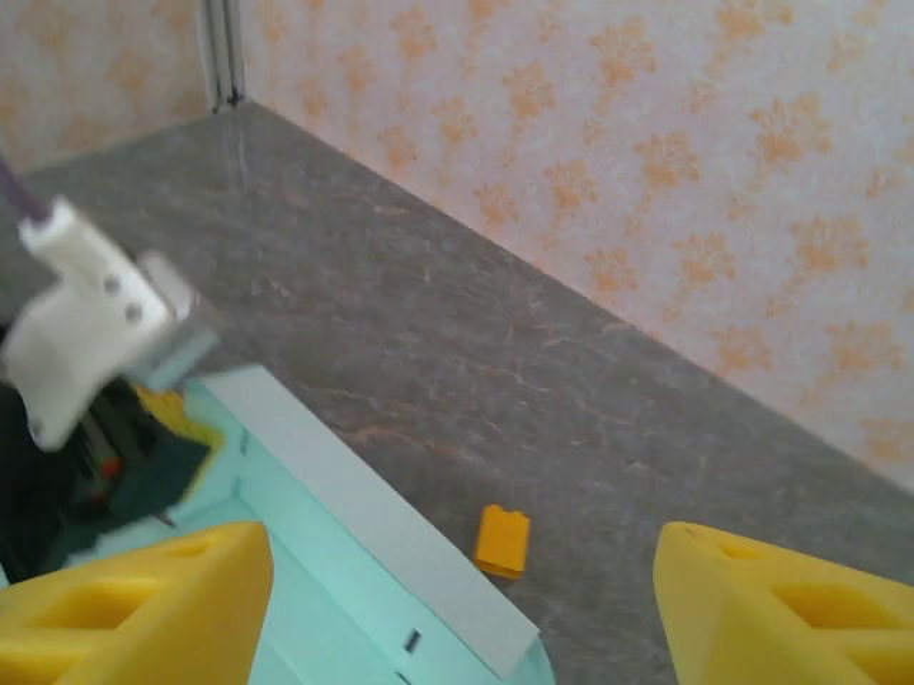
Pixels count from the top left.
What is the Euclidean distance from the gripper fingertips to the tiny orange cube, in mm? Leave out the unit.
296
